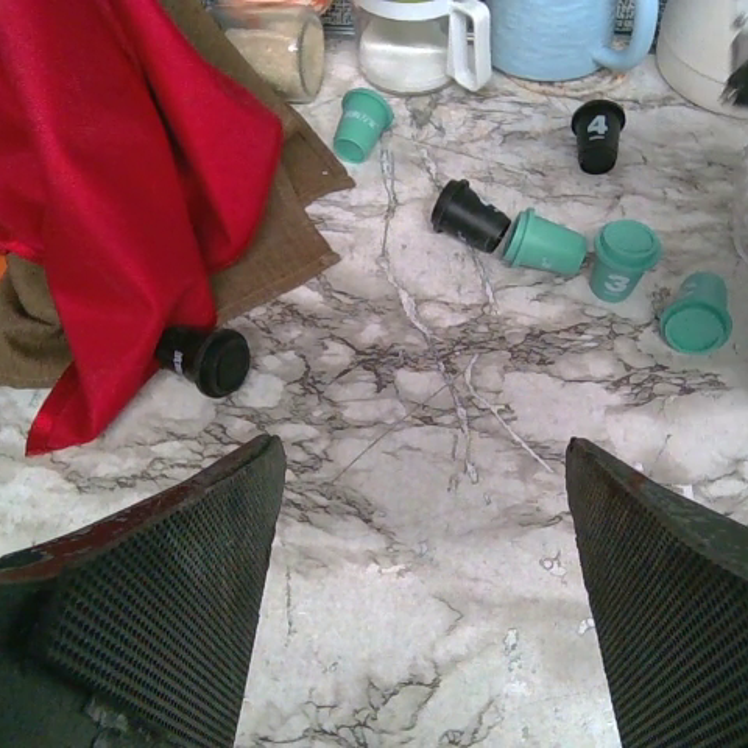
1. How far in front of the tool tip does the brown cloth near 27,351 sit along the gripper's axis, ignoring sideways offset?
12.6 centimeters
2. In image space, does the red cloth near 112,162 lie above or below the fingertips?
above
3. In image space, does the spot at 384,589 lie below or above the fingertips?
below
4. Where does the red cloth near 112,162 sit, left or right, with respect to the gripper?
left
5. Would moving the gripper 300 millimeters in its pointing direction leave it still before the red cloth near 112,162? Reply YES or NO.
NO
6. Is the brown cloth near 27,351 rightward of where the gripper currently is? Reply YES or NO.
NO
